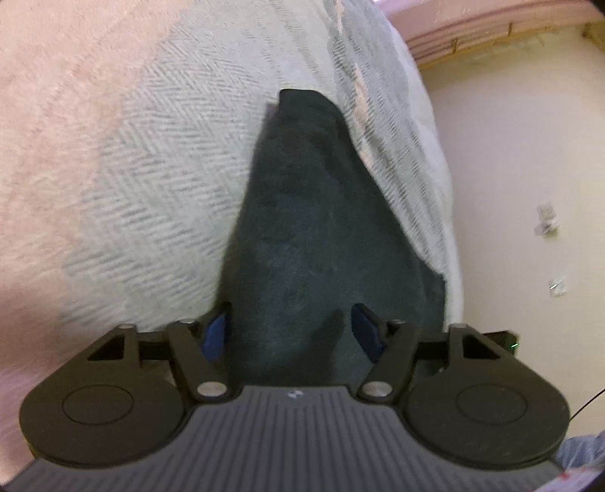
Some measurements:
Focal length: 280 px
Prompt: I'd like the distance from the camera to point (182,143). Reply in plain English.
Response: Around 12.4 cm.

Prompt: closer one? point (468,289) / point (160,176)
Reply in plain English.
Response: Looks like point (160,176).

Prompt: Which is the closer of the two, point (261,141) or point (211,306)? Reply in plain English.
Response: Point (211,306) is closest.

